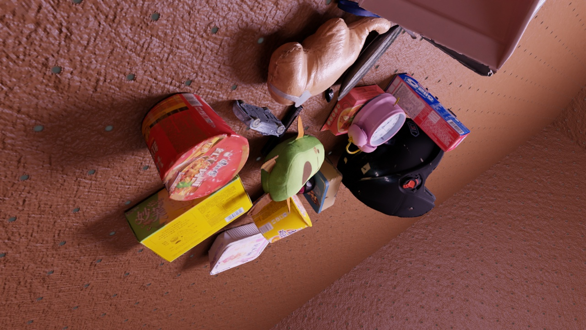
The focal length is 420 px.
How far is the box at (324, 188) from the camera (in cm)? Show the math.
Opposite edges: (336, 167), (313, 210)
Physical size ~ 12.5 cm
Size in the image = sqrt((336 - 313)**2 + (210 - 167)**2) = 49 px
Distance from the camera = focal length * physical size / size in the image = 420 * 12.5 / 49 = 107.1 cm
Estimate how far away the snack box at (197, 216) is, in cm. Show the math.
Opposite edges: (139, 242), (239, 176)
Physical size ~ 23.3 cm
Size in the image = sqrt((239 - 139)**2 + (242 - 176)**2) = 120 px
Distance from the camera = focal length * physical size / size in the image = 420 * 23.3 / 120 = 81.5 cm
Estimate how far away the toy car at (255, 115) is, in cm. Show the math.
Opposite edges: (232, 106), (285, 129)
Physical size ~ 10.0 cm
Size in the image = sqrt((285 - 232)**2 + (129 - 106)**2) = 58 px
Distance from the camera = focal length * physical size / size in the image = 420 * 10.0 / 58 = 72.4 cm
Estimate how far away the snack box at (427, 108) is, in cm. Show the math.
Opposite edges: (392, 78), (459, 143)
Physical size ~ 21.5 cm
Size in the image = sqrt((459 - 392)**2 + (143 - 78)**2) = 93 px
Distance from the camera = focal length * physical size / size in the image = 420 * 21.5 / 93 = 97.1 cm
